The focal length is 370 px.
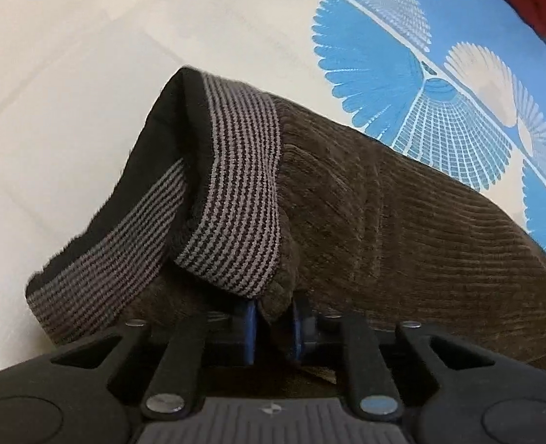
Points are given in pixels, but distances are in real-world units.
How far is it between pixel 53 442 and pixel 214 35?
0.947ft

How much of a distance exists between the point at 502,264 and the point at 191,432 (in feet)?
0.66

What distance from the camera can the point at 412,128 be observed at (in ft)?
1.02

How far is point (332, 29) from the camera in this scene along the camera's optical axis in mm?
313

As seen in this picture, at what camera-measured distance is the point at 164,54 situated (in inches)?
9.60

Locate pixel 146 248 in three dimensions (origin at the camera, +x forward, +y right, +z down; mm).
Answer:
(118, -42, 9)

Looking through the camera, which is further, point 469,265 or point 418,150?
point 418,150

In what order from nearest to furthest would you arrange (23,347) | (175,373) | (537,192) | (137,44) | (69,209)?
(175,373) → (23,347) → (69,209) → (137,44) → (537,192)

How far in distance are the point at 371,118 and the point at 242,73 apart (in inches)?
4.55

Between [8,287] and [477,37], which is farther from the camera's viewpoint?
[477,37]

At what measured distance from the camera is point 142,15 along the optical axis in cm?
24.6

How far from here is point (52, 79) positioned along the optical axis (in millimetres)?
209

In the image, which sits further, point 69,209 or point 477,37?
point 477,37

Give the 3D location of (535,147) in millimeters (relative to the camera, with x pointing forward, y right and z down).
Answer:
(401, 362, -100)

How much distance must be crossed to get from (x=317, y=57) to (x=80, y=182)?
21.9 cm

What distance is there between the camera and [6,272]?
0.560 ft

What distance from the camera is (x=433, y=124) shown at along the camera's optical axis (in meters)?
0.33

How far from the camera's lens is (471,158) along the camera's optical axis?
334 millimetres

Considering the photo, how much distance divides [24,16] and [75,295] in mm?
252

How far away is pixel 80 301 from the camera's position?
0.12 m

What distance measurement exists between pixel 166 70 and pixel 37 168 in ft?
0.38

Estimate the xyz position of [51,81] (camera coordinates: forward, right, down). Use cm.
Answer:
(20.8, -15.6, -9.7)

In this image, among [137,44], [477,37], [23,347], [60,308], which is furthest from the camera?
[477,37]
